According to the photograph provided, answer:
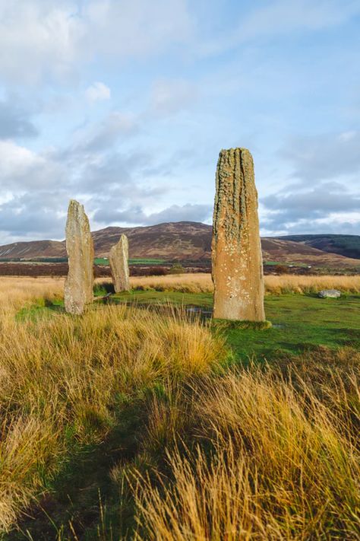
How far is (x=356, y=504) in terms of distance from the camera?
200 centimetres

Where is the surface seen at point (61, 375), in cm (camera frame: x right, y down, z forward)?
(-153, 135, 465)

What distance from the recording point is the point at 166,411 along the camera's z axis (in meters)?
3.59

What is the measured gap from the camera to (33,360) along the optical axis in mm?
5172

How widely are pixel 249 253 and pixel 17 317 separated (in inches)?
290

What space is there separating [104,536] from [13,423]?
1.83m

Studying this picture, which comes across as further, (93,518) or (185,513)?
(93,518)

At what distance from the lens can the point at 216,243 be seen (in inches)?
343

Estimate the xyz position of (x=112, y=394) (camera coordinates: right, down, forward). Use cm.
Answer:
(-80, 146, 428)

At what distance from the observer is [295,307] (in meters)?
12.0

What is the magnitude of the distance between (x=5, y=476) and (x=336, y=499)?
2.35 m

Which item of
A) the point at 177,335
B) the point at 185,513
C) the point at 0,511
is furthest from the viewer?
the point at 177,335

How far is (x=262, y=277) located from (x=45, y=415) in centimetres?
617

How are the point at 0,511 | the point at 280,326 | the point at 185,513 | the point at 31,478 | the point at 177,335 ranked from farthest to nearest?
the point at 280,326 > the point at 177,335 > the point at 31,478 > the point at 0,511 > the point at 185,513

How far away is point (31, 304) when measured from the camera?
47.4 feet

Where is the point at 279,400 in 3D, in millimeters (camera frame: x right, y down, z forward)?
(889, 1164, 3242)

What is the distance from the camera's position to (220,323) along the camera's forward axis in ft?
27.2

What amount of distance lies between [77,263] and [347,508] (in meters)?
11.0

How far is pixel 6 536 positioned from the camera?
2439 millimetres

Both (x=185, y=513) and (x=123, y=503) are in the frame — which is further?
(x=123, y=503)

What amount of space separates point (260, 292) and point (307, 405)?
5.45 meters

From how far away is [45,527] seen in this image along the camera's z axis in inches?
98.3

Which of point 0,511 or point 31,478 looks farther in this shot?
point 31,478
